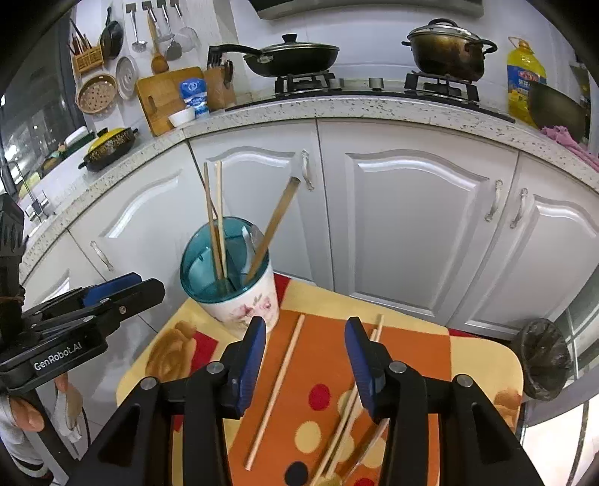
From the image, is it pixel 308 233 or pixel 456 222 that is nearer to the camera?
pixel 456 222

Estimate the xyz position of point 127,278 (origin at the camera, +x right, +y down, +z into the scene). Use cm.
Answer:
(-15.3, 1.2, 16.0)

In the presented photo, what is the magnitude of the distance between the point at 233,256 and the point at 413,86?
0.691 metres

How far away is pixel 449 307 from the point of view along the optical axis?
64.3cm

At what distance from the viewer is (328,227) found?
649 millimetres

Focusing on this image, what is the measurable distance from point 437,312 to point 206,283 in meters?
0.726

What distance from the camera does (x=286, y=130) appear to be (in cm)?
47.5

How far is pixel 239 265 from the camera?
317mm

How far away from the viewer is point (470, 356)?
244 millimetres

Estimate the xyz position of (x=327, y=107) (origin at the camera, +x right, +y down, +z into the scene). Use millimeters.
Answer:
(51, -314, 378)

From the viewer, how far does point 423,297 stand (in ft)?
2.203

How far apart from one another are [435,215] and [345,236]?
26.3cm

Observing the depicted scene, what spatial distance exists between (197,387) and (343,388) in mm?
238

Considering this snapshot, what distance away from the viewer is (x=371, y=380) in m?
0.073

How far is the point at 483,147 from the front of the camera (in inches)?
11.78

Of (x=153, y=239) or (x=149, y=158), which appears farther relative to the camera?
(x=153, y=239)

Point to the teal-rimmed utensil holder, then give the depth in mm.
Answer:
(239, 299), 247 mm

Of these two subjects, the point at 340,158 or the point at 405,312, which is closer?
the point at 340,158

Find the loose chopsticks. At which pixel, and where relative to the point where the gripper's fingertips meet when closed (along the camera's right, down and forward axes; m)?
(348, 411), offset (0.056, 0.140, 0.105)
